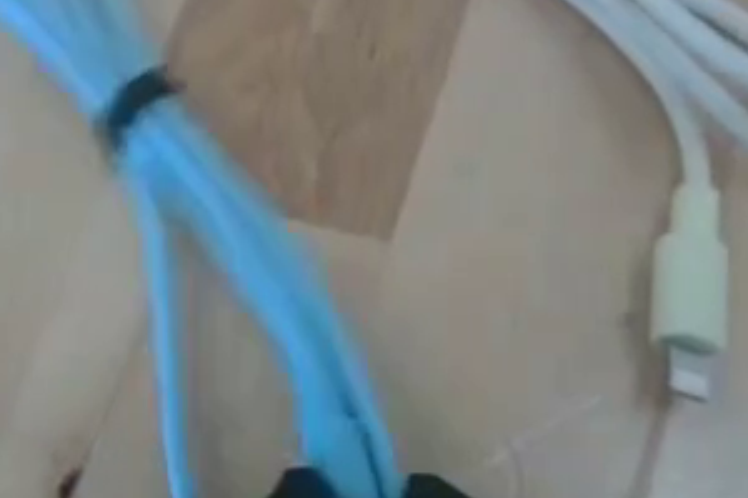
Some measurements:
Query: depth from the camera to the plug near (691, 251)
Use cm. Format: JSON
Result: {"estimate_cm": 9.0}
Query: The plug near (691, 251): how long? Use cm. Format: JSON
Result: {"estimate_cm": 2.4}
